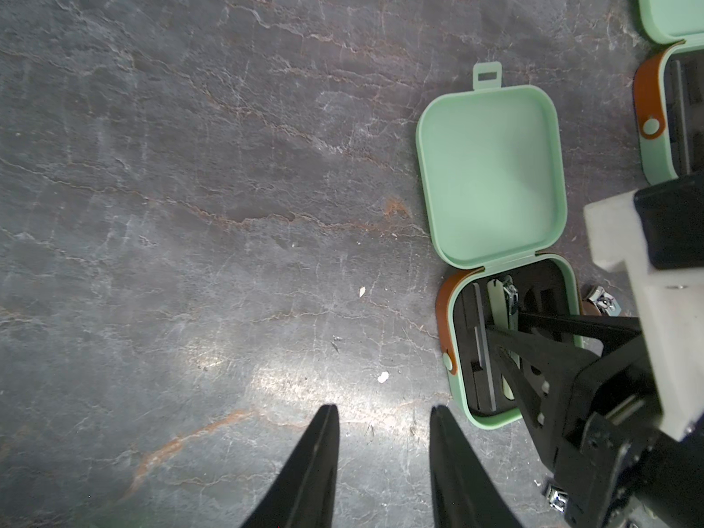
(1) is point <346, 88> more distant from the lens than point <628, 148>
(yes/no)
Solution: no
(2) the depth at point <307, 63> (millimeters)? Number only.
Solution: 186
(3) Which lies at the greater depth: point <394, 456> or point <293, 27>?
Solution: point <394, 456>
